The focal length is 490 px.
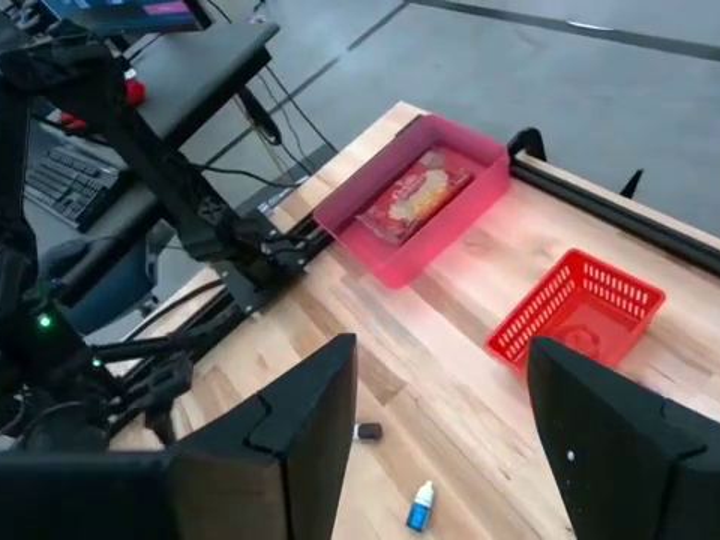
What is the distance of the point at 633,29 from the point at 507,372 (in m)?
2.263

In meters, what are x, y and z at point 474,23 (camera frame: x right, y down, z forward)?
(0.667, -1.427, 2.769)

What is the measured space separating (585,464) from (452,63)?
2823mm

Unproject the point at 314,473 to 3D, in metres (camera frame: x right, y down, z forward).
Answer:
(-0.007, 0.030, 0.073)

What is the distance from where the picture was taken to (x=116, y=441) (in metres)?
0.755

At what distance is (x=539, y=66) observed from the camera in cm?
226.5

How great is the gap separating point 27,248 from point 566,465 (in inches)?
18.59

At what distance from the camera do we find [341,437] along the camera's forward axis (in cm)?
8.9

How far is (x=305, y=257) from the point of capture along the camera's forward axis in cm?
79.1

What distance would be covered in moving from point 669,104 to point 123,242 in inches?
74.99

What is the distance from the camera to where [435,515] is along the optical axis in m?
0.486

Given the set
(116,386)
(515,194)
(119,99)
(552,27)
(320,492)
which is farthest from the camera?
(552,27)

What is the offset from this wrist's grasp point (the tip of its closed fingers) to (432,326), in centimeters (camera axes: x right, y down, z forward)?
(7.5, 5.3, 51.4)

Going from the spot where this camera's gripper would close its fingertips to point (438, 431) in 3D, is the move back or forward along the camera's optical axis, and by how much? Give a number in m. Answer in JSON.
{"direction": "forward", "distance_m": 0.428}

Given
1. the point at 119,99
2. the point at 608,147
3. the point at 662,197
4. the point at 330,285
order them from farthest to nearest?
the point at 608,147, the point at 662,197, the point at 330,285, the point at 119,99

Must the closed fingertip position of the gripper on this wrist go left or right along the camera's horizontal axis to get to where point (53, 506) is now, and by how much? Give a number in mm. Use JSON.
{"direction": "left", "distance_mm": 42}

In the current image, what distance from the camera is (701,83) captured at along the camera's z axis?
1757mm

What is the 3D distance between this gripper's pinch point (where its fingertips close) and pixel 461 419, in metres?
0.459

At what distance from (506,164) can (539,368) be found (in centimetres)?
62.0

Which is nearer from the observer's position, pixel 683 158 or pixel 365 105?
pixel 683 158

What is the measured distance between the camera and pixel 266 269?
2.512ft

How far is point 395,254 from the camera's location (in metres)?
0.646

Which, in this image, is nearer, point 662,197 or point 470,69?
point 662,197

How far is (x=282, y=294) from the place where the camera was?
782 millimetres

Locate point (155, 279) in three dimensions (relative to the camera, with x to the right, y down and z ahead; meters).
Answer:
(-0.719, 0.035, 1.778)

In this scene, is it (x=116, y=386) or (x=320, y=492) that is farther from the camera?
(x=116, y=386)

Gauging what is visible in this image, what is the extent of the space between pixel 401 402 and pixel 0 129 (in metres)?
0.476
